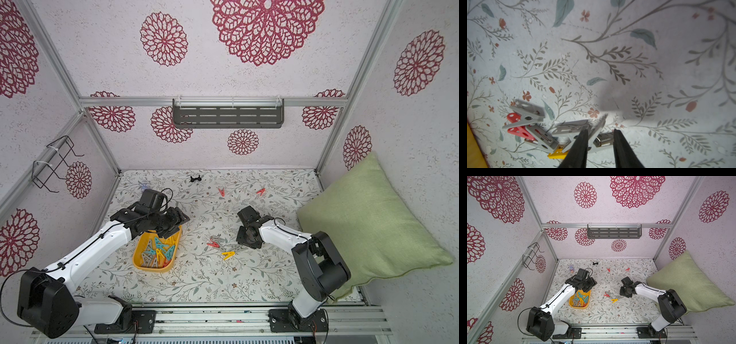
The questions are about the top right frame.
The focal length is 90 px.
Sideways adjustment for the grey clothespin located at x=596, y=132? I need it in centimeters. Reply in plain English. -> Maybe 0.5 cm to the left.
